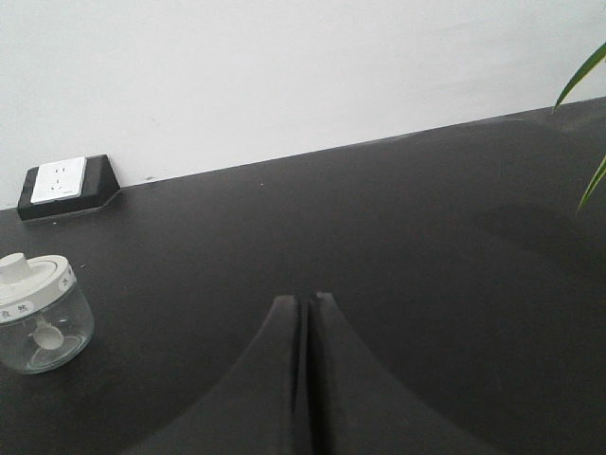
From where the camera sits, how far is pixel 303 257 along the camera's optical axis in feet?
1.66

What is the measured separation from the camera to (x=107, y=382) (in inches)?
15.08

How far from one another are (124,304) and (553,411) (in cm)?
39.6

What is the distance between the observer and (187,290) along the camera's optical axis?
0.49 metres

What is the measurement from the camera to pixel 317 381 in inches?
3.49

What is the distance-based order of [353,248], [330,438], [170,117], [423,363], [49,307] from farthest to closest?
[170,117] > [353,248] > [49,307] > [423,363] > [330,438]

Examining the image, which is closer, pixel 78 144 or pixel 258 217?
pixel 258 217

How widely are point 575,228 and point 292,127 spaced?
510 millimetres

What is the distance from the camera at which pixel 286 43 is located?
2.565 feet

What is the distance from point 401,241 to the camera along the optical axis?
19.67 inches

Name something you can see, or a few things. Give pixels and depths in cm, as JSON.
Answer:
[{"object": "jar", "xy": [39, 316], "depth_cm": 38.3}]

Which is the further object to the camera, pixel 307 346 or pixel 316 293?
pixel 316 293

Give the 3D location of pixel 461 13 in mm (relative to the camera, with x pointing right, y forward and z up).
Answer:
(268, 773, 330)

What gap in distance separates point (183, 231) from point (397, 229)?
0.29 m

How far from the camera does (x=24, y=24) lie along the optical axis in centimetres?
76.0

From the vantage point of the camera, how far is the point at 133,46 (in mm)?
779

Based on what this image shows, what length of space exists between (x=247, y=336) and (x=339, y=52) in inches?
21.86

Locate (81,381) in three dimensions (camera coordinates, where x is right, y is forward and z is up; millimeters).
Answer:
(-181, 390, -141)
